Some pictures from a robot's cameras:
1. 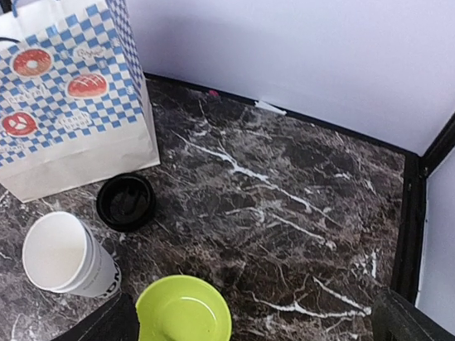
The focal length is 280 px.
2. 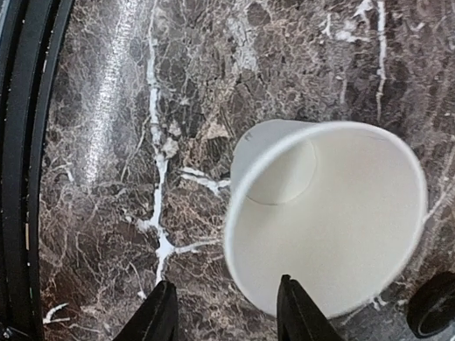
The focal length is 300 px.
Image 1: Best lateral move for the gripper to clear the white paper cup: right.
